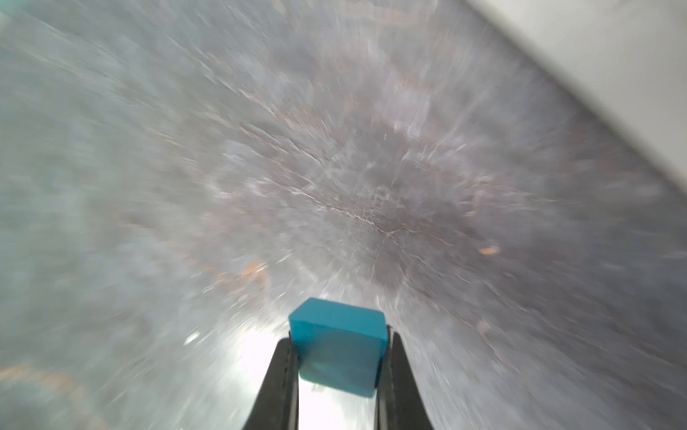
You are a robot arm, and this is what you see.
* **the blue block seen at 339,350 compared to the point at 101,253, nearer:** the blue block seen at 339,350
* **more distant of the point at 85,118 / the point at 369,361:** the point at 85,118
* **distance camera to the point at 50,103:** 19.1 cm
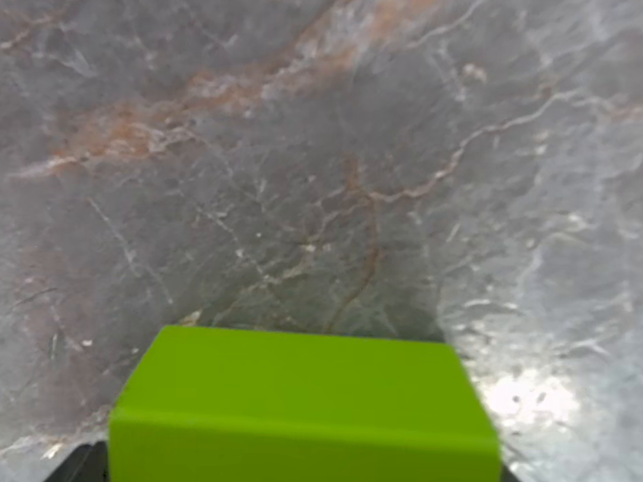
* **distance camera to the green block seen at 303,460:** 7.7 cm
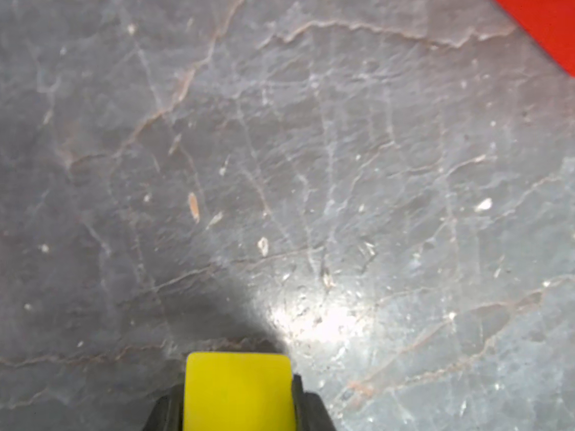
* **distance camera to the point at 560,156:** 12.3 cm
